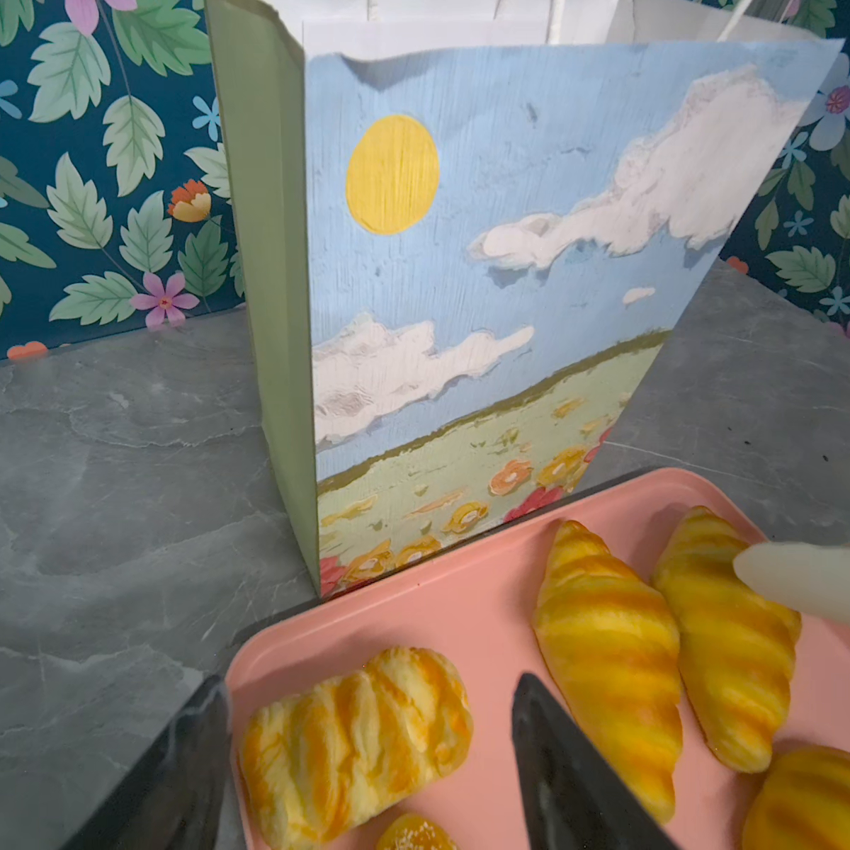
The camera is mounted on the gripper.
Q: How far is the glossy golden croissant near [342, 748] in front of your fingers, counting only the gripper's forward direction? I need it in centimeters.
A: Roughly 7.1 cm.
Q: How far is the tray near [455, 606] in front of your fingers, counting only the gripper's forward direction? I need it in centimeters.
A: Roughly 16.2 cm.
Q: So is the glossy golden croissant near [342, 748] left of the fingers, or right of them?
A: From what I can see, left.
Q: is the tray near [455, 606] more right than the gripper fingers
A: Yes
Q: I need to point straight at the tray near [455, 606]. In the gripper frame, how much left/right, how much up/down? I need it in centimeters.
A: Shift 5.5 cm right and 14.4 cm down.
